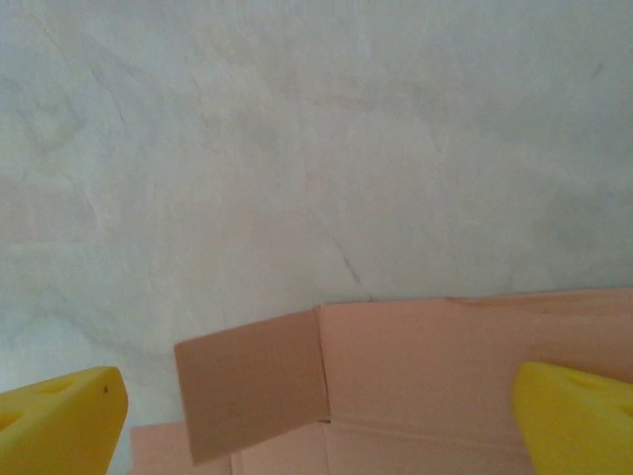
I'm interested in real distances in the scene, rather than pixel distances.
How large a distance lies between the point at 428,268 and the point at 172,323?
0.391 ft

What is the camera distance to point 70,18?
230 millimetres

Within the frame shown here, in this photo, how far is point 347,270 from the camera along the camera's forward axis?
12.5 cm

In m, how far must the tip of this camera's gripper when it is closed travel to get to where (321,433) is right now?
0.045

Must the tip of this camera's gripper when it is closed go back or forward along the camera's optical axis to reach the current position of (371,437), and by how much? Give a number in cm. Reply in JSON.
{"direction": "forward", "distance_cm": 2.5}

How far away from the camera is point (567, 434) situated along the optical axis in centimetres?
7.5

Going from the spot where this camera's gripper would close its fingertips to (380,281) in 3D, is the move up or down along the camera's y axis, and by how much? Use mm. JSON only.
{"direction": "up", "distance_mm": 22}

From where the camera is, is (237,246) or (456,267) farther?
(237,246)

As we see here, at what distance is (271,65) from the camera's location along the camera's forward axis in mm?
143

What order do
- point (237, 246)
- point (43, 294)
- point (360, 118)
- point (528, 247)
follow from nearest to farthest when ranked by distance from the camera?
1. point (528, 247)
2. point (360, 118)
3. point (237, 246)
4. point (43, 294)

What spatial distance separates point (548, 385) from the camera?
0.262ft

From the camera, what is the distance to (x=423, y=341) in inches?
4.33

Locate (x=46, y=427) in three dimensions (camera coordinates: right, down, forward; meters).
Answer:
(-0.047, 0.033, 0.068)

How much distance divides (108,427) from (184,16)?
0.540ft

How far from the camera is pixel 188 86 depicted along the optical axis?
0.169 meters

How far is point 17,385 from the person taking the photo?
0.273m

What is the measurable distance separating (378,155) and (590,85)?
0.178ft

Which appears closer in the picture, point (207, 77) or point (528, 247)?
point (528, 247)

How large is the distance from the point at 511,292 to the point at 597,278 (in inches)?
0.72

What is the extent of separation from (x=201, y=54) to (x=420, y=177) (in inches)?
4.43

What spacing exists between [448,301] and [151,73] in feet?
0.551

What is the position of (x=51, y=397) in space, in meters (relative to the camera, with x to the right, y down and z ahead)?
(-0.050, 0.031, 0.075)

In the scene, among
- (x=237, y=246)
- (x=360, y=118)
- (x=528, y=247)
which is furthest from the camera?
(x=237, y=246)

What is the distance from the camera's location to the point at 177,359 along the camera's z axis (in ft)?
0.335

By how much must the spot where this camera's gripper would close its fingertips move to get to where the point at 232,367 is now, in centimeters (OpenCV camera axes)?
(-2.3, 0.1, 1.5)

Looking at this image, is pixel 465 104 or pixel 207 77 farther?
pixel 207 77

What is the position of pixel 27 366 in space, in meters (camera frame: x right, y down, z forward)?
(-0.195, 0.087, 0.263)
